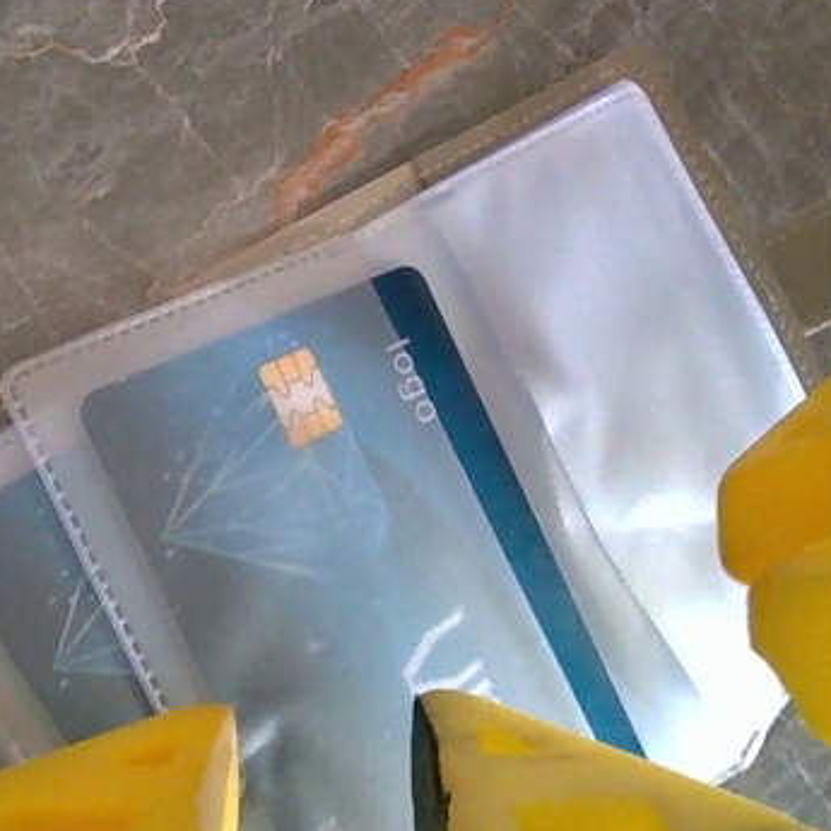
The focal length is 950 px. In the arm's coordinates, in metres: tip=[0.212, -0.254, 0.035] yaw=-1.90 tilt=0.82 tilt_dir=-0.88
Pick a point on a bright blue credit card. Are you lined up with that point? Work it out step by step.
Bright blue credit card: pixel (323, 514)
Spot straight below the gripper: (249, 727)
Error right in the image ≈ 0.007 m
Error up in the image ≈ 0.025 m
Image right, in the arm's axes = (cos(yaw), sin(yaw)) = (cos(-1.90), sin(-1.90)) = (-0.323, -0.946)
Image up, in the arm's axes = (-sin(yaw), cos(yaw)) = (0.946, -0.323)
Move = error right * image right + error up * image up = 0.007 * (-0.323, -0.946) + 0.025 * (0.946, -0.323) = (0.021, -0.015) m
New position = tip + move = (0.212, -0.254) + (0.021, -0.015) = (0.233, -0.269) m
Length of the move = sqrt(0.021^2 + (-0.015)^2) = 0.026 m
Lined up (within 0.02 m)? 0.026 >= 0.02, so no
